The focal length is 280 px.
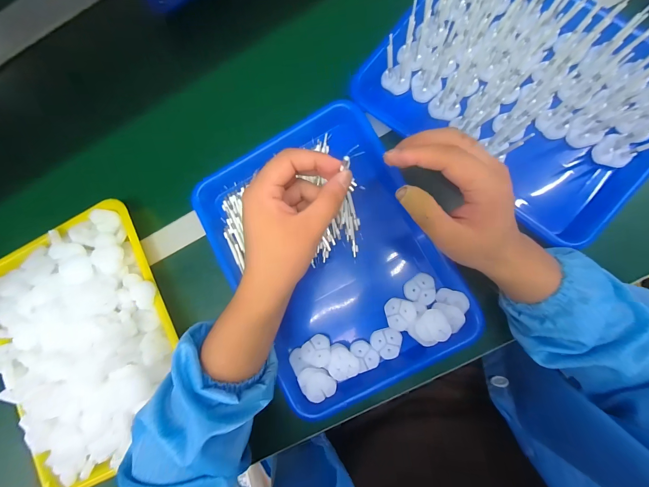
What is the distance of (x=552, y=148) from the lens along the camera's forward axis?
34.2cm

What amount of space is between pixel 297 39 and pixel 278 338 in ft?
2.431

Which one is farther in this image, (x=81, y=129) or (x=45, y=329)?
(x=81, y=129)

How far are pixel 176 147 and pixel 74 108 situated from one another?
9.51 inches

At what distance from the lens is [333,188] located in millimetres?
229

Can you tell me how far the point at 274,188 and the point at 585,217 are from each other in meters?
0.353

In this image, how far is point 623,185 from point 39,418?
28.37 inches

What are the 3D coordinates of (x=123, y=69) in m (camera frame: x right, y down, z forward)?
(-0.502, -0.433, 0.696)

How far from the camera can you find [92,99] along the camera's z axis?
0.693 meters

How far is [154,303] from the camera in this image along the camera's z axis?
35.8 centimetres

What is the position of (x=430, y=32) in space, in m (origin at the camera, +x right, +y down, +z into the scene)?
(0.134, -0.267, 0.354)

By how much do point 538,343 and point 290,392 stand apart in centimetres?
27.1

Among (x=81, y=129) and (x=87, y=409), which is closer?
(x=87, y=409)

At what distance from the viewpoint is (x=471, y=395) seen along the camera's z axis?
360 mm

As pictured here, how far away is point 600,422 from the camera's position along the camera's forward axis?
9.78 inches

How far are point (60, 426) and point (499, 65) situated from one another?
2.221 feet

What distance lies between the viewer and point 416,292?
338 millimetres

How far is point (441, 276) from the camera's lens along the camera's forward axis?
339mm

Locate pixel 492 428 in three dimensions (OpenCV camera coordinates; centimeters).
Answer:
(17.8, 19.7, 29.7)

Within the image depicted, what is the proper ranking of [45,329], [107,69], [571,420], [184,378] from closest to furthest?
[184,378]
[571,420]
[45,329]
[107,69]

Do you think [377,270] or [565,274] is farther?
[377,270]

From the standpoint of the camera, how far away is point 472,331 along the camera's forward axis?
31.3cm

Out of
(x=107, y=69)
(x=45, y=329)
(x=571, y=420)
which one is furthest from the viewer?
(x=107, y=69)
